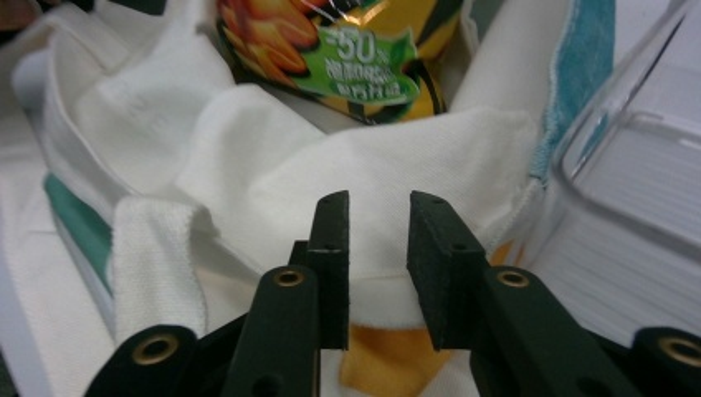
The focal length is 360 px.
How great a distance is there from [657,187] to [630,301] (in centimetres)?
6.2

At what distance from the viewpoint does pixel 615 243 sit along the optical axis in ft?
0.455

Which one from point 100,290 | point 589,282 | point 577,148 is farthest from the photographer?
point 577,148

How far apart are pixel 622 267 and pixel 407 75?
11.3cm

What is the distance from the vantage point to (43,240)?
0.560 ft

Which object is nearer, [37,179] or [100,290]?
[100,290]

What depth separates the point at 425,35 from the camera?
0.507ft

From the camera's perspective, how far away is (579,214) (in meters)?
0.149

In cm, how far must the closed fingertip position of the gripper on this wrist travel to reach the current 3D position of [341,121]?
8.9

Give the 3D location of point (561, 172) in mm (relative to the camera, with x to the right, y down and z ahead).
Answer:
(97, -12, 164)

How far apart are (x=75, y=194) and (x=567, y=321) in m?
0.213

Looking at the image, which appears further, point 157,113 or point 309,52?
point 157,113

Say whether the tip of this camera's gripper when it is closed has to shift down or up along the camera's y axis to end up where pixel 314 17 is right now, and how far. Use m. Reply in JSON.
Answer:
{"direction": "up", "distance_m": 0.082}

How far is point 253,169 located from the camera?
0.166 m

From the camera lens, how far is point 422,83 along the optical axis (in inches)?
6.47

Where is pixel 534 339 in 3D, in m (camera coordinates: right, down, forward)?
(0.028, 0.021, 0.053)

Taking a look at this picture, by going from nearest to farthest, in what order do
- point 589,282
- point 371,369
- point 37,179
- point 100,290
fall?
1. point 371,369
2. point 589,282
3. point 100,290
4. point 37,179

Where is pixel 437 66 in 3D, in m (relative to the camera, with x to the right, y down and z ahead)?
(0.043, -0.064, 0.175)

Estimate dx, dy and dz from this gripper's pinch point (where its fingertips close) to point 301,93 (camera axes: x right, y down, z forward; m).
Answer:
(-0.034, -0.061, 0.073)

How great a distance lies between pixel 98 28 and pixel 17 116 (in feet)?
0.299

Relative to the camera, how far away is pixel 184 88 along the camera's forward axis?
0.182 metres

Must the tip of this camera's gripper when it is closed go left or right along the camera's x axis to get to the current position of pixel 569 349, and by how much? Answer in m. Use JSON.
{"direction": "right", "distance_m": 0.023}

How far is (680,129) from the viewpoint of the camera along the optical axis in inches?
6.88

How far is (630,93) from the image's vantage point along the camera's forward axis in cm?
19.6

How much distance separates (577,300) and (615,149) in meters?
0.087

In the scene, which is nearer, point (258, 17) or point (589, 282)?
point (589, 282)
